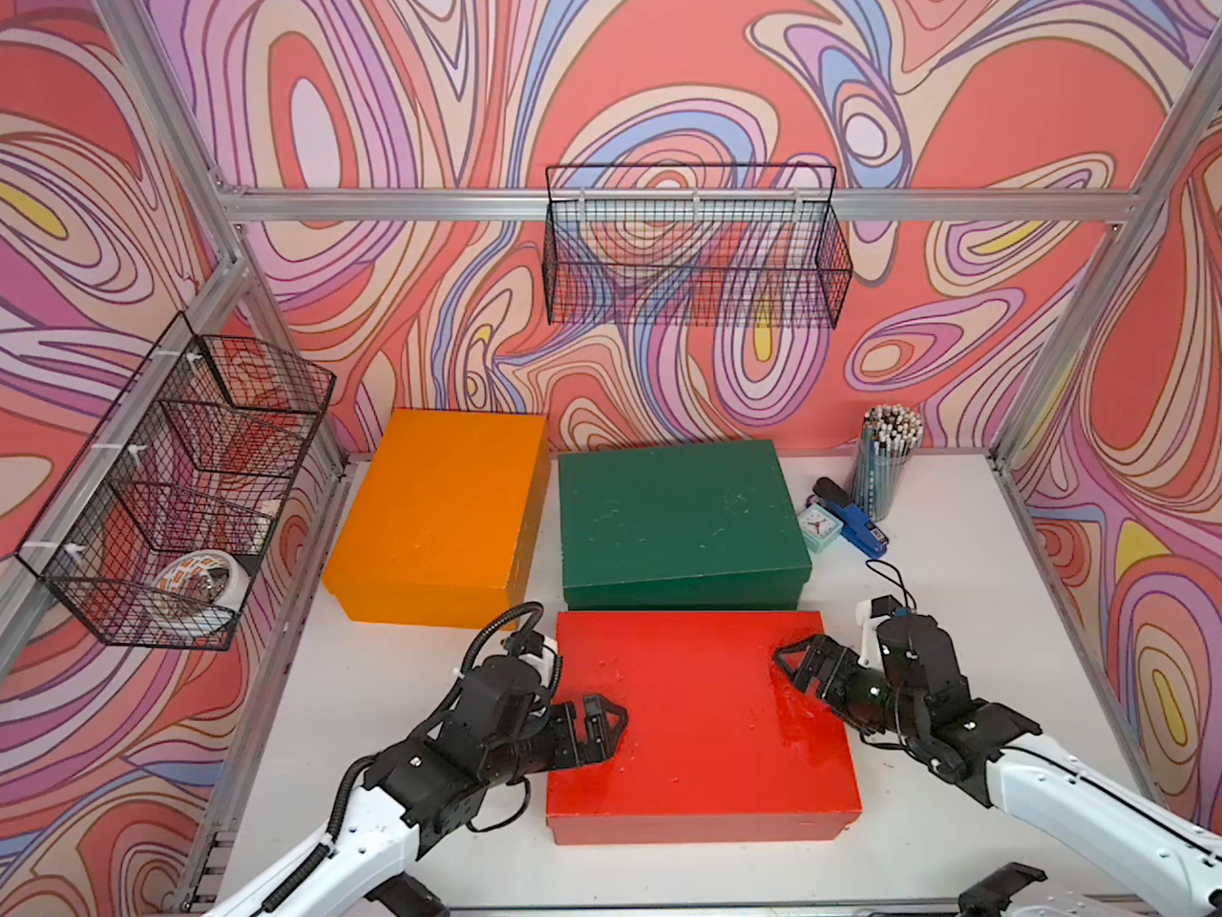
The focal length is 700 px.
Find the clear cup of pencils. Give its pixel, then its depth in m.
(891, 433), 1.007 m
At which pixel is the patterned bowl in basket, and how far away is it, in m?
(194, 596), 0.706 m
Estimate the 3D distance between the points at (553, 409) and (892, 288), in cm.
56.5
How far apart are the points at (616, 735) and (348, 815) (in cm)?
28.2
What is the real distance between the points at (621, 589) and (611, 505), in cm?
13.7
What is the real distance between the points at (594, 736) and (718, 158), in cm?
72.5
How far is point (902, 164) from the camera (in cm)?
90.3
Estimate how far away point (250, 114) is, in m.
0.842
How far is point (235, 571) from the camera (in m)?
0.727
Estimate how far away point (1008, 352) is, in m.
1.120
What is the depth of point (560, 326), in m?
1.085
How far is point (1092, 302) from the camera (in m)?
1.004
